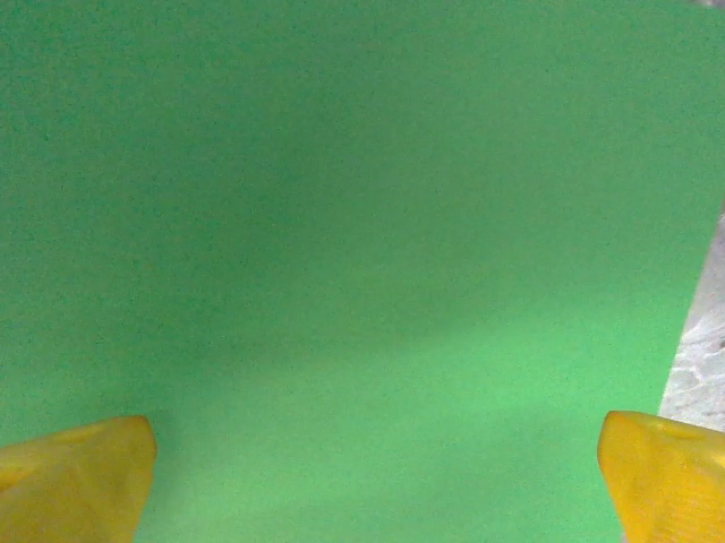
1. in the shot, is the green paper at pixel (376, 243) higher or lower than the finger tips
higher
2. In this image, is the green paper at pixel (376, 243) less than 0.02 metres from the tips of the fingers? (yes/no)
no
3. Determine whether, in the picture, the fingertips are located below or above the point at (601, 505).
above
